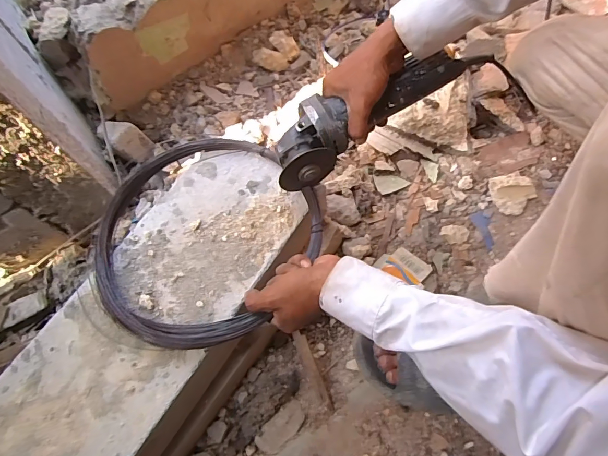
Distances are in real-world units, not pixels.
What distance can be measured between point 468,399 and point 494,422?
0.078 ft

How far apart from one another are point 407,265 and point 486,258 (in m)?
0.137

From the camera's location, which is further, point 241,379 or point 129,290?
point 241,379

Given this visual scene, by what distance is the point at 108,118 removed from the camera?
2.742ft

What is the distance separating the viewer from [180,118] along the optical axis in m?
0.785

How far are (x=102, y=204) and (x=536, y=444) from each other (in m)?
0.695

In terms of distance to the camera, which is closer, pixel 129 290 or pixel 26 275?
pixel 129 290

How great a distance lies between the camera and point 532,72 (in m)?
0.521

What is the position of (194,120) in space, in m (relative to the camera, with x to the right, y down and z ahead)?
(-0.219, -0.215, 0.776)

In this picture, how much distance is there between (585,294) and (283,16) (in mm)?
801

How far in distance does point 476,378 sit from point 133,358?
1.197ft

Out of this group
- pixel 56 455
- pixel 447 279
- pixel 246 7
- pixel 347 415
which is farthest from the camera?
pixel 246 7

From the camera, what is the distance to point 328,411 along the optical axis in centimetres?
52.8

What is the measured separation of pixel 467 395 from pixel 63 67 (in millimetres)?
917

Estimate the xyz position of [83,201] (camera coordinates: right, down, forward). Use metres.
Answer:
(-0.375, -0.046, 0.660)

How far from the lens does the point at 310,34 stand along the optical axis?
84.0cm

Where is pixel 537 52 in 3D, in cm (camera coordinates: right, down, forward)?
(30.8, -23.1, 51.1)

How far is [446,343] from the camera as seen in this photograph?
1.050 ft

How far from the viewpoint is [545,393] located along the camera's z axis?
27.4 cm

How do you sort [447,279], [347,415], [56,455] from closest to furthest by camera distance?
[56,455] → [347,415] → [447,279]

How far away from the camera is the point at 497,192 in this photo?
0.645 meters

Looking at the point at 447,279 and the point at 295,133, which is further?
the point at 447,279

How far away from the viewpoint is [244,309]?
463 millimetres
